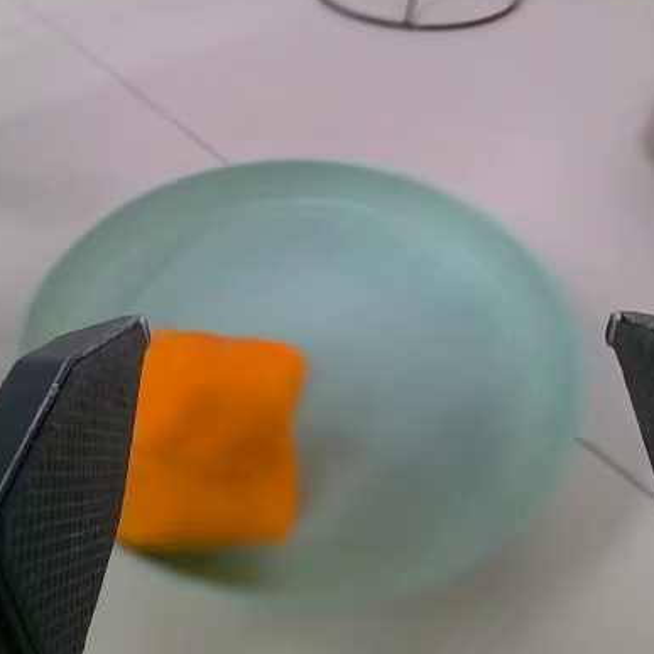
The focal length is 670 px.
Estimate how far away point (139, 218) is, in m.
0.306
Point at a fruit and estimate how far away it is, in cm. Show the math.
Location: (210, 438)
Opposite edges: (204, 549), (231, 338)
Size in the image = √((231 - 204)² + (549 - 338)²) = 213 px
Actual size ≈ 6.8 cm
Distance = focal length × actual size / size in the image = 670 × 6.8 / 213 = 21.4 cm
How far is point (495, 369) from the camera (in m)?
0.256
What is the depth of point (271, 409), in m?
0.212
